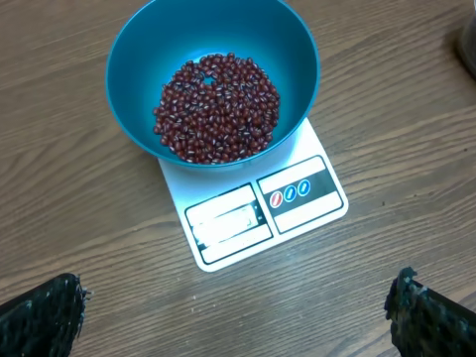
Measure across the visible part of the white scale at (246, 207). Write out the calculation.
Real span ≈ 15.2 cm
Edges: (179, 218), (330, 163)
Span in pixels = √((330 − 179)² + (218 − 163)²) = 161 px
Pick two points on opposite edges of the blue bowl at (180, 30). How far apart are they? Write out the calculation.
Real span ≈ 16.4 cm
Edges: (106, 83), (318, 83)
Span in pixels = 318 − 106 = 212 px
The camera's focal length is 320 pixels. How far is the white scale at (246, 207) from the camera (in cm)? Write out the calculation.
Distance = focal length × real span ÷ span in pixels = 320 × 15.2 ÷ 161 = 30.2 cm
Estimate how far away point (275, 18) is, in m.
0.278
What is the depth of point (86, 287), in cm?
30.3
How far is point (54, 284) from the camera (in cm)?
8.3
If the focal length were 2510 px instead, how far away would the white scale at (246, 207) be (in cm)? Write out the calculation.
Distance = focal length × real span ÷ span in pixels = 2510 × 15.2 ÷ 161 = 237.0 cm
